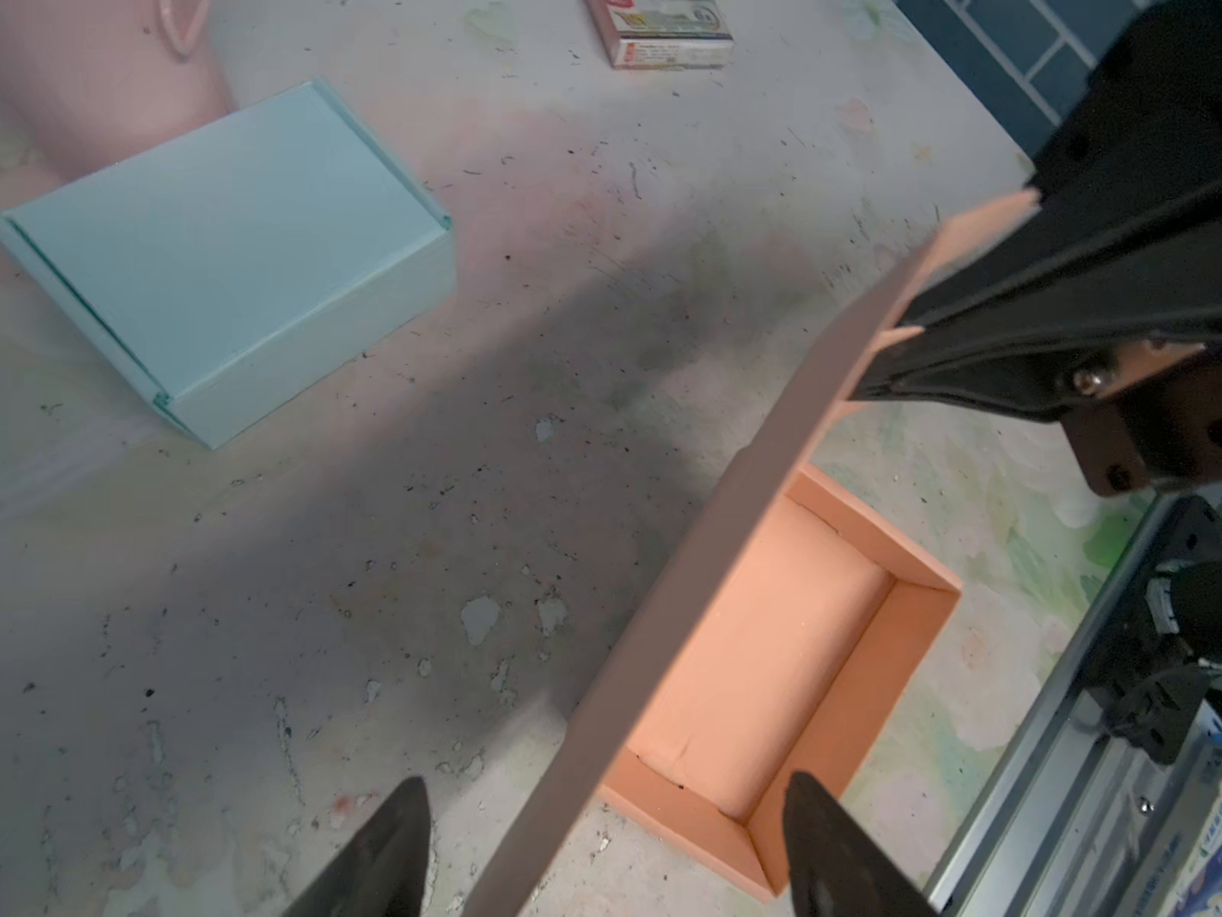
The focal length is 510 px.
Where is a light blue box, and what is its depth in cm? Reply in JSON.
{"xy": [234, 259], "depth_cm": 23.0}
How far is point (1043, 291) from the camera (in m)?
0.116
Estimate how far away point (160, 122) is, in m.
0.233
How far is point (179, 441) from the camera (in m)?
0.243
